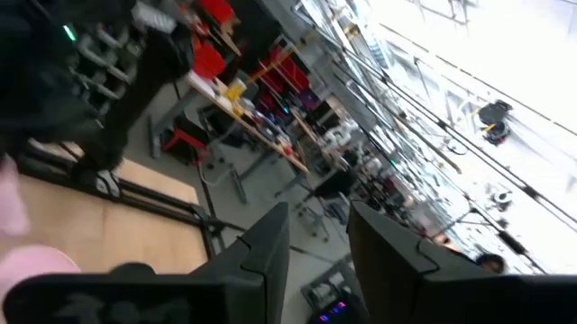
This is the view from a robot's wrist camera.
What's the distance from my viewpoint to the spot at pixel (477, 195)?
4.7 m
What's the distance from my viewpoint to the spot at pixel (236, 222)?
2.9 m
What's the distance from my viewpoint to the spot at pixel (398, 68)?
4.9 m
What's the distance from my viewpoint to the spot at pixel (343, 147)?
4.2 m
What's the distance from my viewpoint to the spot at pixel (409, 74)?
4.9 m
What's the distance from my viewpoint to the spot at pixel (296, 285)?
2.9 m
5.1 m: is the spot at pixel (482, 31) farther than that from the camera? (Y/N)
N
